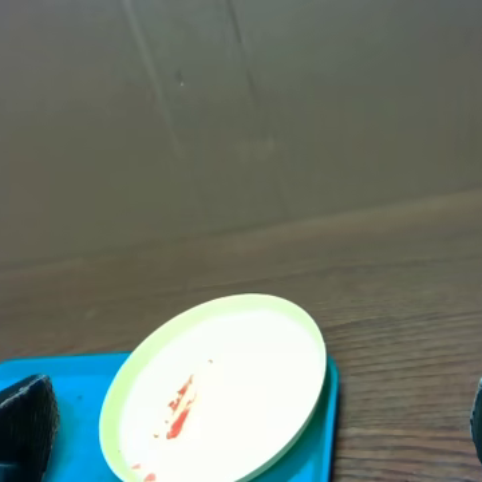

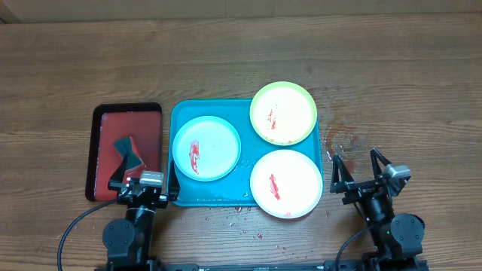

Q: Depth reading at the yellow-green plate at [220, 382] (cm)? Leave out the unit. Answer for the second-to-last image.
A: 35.9
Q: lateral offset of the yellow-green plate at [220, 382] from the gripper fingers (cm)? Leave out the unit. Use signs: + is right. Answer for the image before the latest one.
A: -3.6
